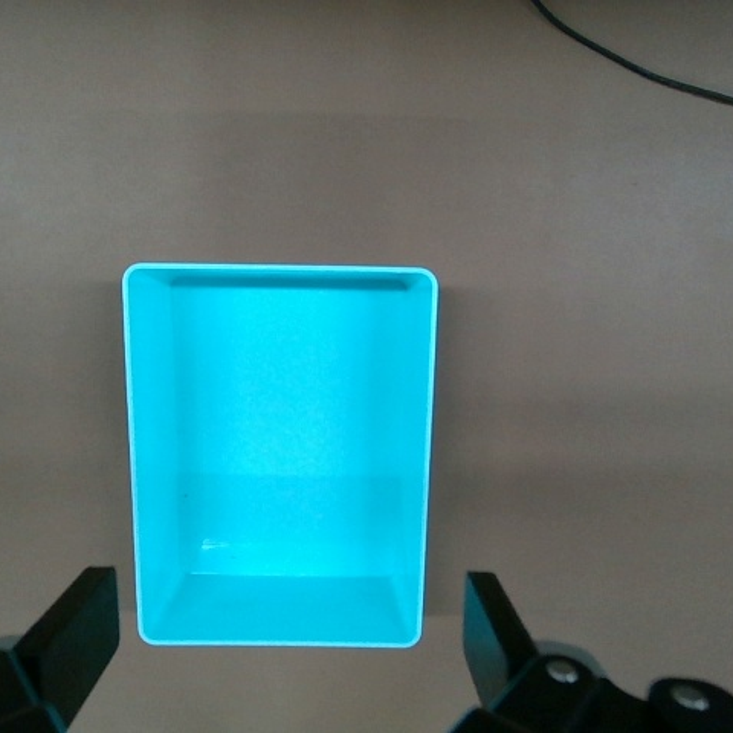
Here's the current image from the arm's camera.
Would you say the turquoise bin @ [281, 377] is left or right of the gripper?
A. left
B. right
A
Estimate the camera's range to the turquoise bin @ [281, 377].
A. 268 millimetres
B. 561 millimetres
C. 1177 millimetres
B
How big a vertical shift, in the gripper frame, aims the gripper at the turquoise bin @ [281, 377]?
5 millimetres up
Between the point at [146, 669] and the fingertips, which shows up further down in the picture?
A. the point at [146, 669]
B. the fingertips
A
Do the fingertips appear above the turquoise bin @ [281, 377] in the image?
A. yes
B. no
B
